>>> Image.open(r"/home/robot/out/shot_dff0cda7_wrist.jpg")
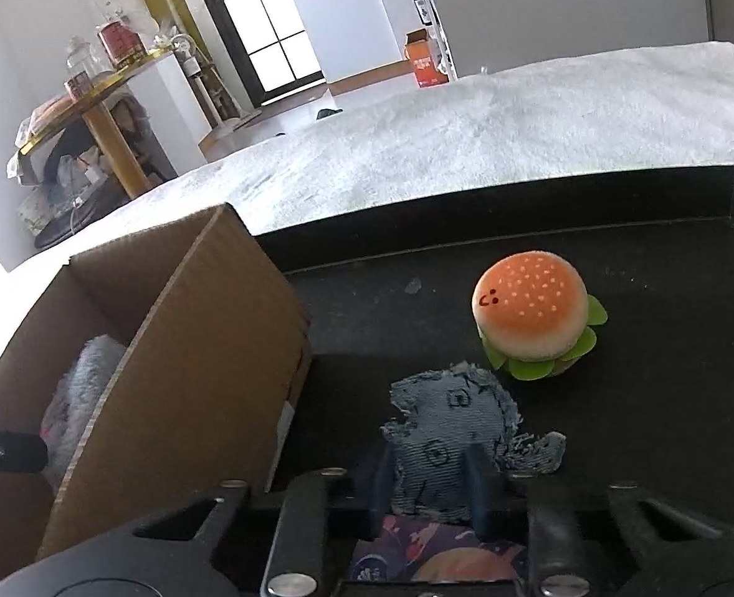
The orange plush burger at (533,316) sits 159 millimeters from the camera.
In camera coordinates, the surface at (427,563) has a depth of 118 millimeters.
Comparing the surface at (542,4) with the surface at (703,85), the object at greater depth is the surface at (542,4).
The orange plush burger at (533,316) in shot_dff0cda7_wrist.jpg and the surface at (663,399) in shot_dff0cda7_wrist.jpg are 59 millimeters apart.
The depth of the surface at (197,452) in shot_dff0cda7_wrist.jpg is 145 millimeters.
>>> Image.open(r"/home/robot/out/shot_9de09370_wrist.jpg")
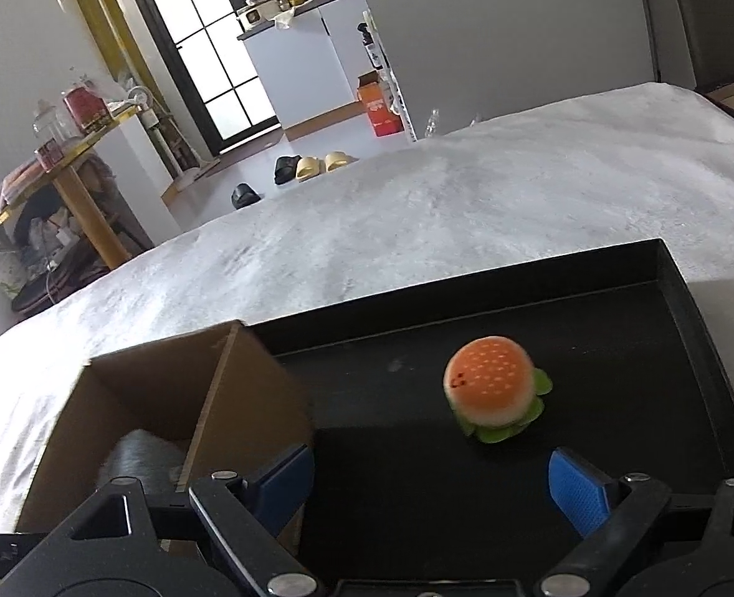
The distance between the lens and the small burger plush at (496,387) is 211 millimeters.
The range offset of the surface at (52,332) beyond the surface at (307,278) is 250 millimeters.
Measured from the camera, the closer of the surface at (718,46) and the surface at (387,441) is the surface at (387,441).
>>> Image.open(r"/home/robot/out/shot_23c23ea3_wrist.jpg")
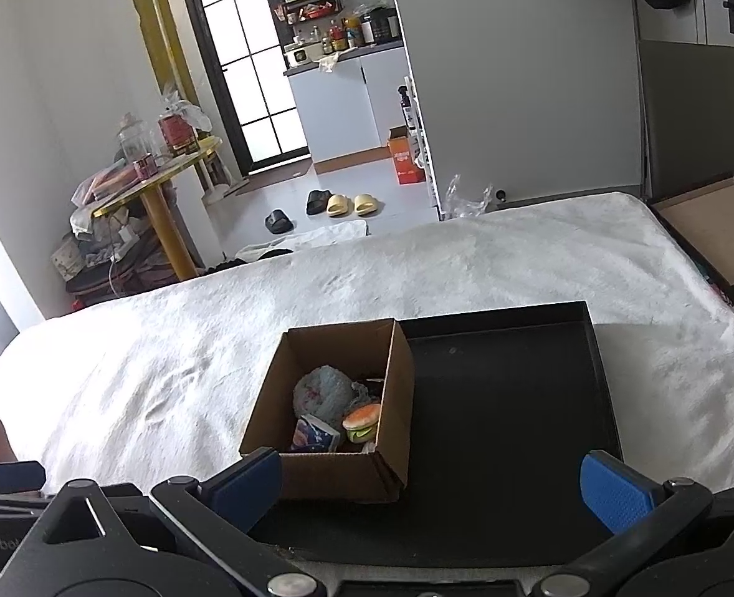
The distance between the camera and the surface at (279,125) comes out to 3188 millimeters.
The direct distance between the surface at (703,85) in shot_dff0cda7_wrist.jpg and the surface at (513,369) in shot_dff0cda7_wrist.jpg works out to 380 millimeters.
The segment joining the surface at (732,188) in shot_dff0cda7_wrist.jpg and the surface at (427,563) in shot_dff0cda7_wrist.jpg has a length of 219 millimeters.
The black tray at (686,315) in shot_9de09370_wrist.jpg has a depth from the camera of 203 millimeters.
